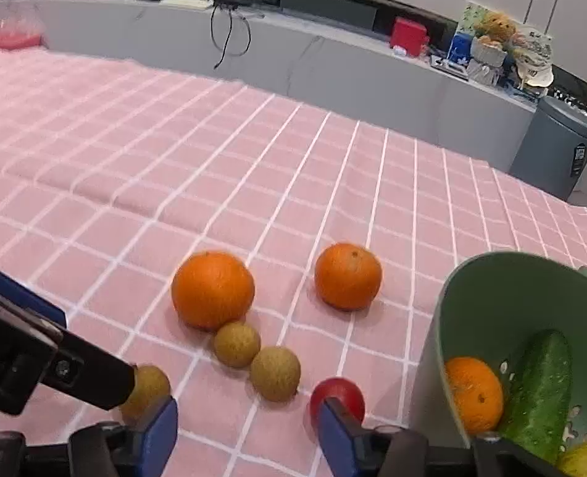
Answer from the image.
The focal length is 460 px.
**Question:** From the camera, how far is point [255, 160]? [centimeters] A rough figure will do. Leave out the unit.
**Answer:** 43

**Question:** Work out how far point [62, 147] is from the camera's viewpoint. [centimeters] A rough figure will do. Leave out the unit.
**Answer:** 39

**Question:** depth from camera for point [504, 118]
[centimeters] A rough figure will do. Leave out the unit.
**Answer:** 156

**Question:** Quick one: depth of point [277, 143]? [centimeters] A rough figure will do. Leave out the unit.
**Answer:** 48

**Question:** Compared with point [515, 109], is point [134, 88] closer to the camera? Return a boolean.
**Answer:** True

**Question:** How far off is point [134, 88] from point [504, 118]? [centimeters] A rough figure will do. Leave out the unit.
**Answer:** 144

